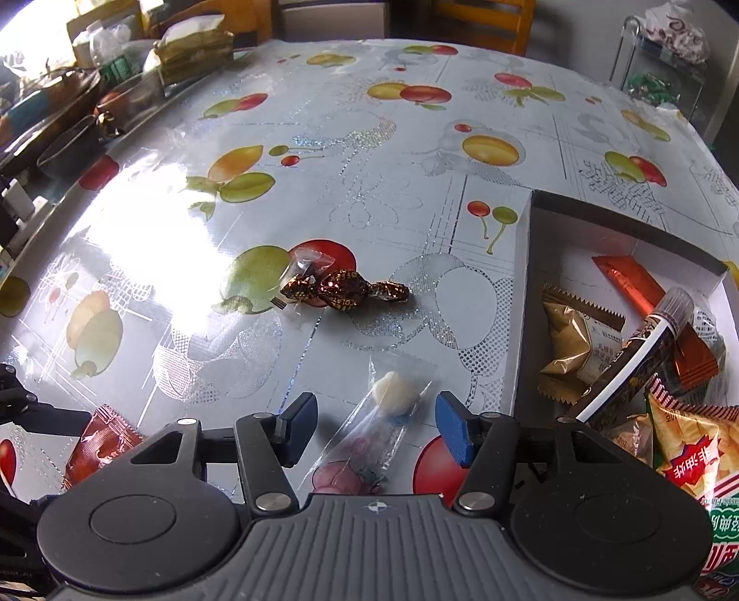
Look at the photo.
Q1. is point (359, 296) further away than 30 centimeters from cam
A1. No.

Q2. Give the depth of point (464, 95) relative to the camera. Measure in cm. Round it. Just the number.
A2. 35

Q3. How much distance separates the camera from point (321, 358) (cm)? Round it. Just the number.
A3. 19

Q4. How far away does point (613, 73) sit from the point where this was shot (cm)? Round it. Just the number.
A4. 84

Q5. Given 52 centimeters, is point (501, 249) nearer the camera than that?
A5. Yes.

